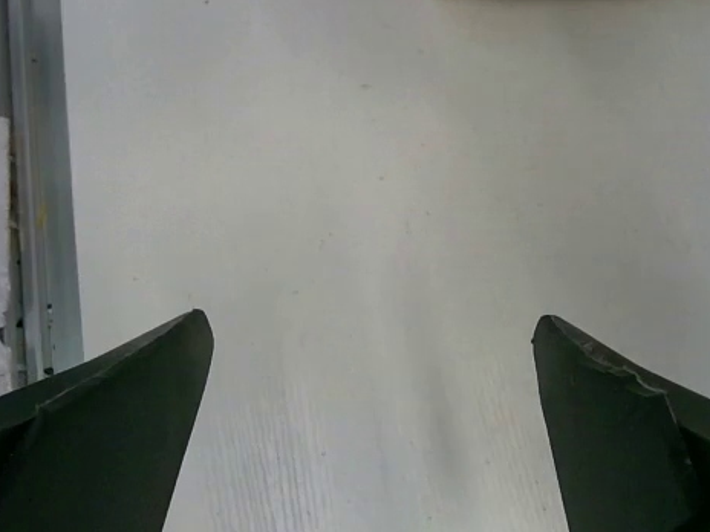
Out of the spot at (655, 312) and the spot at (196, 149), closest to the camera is the spot at (655, 312).
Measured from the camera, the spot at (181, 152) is 40.2cm away.
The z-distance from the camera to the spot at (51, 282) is 39.6cm.
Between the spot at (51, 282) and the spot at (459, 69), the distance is 29.9cm.
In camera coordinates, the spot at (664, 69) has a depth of 37.4cm.
